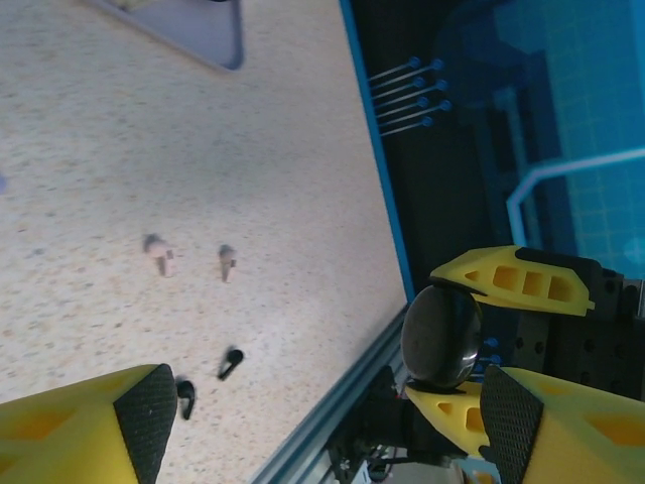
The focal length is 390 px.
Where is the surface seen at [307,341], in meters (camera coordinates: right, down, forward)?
(-0.018, 0.122, 0.479)

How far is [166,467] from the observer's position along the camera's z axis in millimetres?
304

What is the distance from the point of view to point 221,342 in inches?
14.45

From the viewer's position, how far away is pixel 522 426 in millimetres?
81

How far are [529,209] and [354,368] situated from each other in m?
0.41

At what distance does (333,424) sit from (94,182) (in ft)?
1.30

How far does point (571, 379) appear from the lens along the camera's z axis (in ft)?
0.64

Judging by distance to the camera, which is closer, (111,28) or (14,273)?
(14,273)

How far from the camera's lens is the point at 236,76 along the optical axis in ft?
1.43

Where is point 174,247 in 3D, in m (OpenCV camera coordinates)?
(-0.128, 0.005, 0.339)

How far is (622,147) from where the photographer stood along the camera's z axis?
0.60 meters

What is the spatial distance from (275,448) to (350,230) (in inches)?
12.62

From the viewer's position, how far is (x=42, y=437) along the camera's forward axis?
63 mm

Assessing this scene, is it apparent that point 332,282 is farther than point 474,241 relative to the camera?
No

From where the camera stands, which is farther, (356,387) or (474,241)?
(474,241)

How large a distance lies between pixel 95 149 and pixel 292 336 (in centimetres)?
27.8

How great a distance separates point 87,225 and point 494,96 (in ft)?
2.13

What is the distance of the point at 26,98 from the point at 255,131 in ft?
0.75

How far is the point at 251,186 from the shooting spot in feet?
1.42

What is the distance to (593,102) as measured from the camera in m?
0.60

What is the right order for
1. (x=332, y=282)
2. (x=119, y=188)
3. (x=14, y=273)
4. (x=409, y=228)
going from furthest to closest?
1. (x=409, y=228)
2. (x=332, y=282)
3. (x=119, y=188)
4. (x=14, y=273)

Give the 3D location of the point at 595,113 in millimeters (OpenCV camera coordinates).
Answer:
(425, -199, 605)

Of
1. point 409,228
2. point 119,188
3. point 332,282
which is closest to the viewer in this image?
point 119,188
